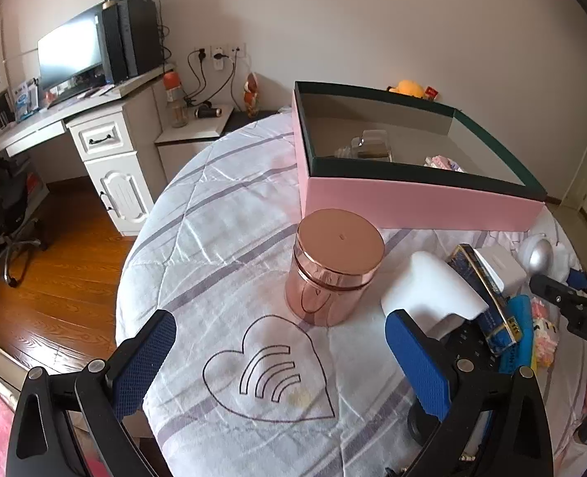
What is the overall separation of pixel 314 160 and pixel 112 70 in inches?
42.76

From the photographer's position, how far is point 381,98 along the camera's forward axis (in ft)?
1.07

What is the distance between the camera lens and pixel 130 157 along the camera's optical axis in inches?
30.91

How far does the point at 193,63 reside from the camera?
38.22 inches

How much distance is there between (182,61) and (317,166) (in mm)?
1283

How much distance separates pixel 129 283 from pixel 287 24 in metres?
1.27

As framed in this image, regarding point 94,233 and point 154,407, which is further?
point 94,233

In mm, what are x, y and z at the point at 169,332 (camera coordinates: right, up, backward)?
(-52, -40, -92)

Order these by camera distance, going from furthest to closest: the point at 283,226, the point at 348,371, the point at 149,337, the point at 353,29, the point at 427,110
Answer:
1. the point at 353,29
2. the point at 427,110
3. the point at 283,226
4. the point at 348,371
5. the point at 149,337

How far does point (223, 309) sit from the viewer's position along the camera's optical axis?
0.14 m

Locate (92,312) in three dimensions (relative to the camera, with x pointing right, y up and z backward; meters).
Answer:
(-0.861, -0.323, -0.806)

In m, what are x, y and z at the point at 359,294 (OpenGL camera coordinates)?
(0.034, -0.028, -0.124)

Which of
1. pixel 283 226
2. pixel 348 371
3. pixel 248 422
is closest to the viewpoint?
pixel 248 422

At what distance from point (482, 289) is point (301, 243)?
0.12m

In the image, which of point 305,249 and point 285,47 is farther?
point 285,47

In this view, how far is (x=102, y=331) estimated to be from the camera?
75.9cm

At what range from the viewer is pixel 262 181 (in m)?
0.23

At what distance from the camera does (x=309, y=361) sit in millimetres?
123

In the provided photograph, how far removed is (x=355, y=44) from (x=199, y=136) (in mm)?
884

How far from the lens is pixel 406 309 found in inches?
4.80

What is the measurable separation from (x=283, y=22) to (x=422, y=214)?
3.967 ft

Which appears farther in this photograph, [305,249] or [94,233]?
[94,233]

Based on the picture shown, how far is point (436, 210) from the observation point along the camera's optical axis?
0.19 meters
